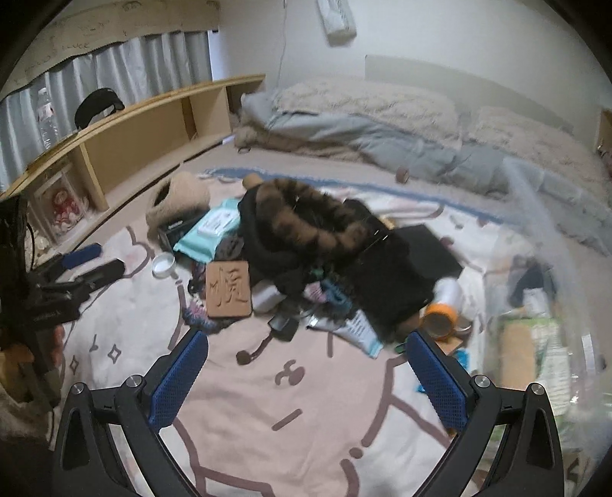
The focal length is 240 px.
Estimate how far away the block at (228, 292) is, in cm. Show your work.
Actual size ≈ 7.8 cm
Endpoints: (227, 261), (229, 318)
Size in the image = sqrt((229 - 227)^2 + (318 - 261)^2) = 57 px
Distance from the camera = focal length * actual size / size in the image = 240 * 7.8 / 57 = 32.8 cm
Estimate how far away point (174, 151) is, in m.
0.900
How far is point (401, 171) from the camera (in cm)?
57.8
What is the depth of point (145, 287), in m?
0.348
